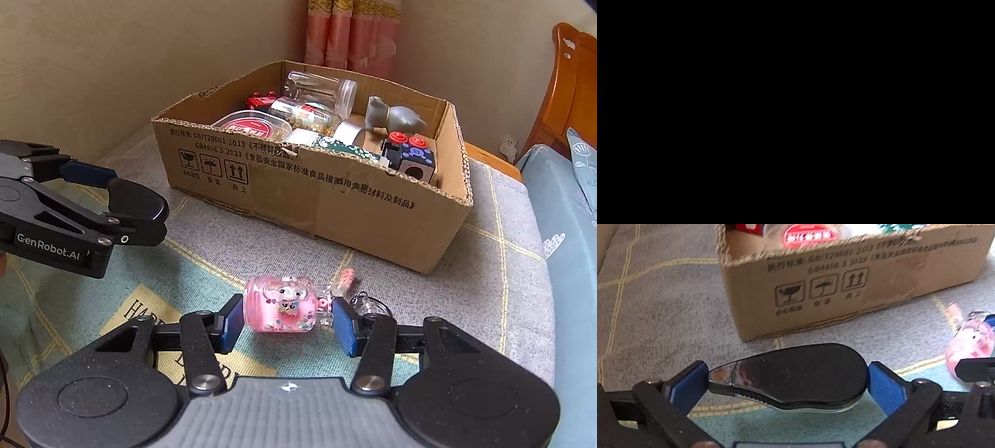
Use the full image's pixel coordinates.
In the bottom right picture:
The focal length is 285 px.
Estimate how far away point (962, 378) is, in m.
0.167
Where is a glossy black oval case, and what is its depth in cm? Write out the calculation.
Pixel: (792, 373)
Endpoints: (708, 376), (867, 376)
Size in pixels = 867 - 708 = 159 px
True size ≈ 8.0 cm
Depth = focal length · true size / size in pixels = 285 · 8.0 / 159 = 14.3 cm
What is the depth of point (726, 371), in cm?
13.7
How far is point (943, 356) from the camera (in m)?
0.203
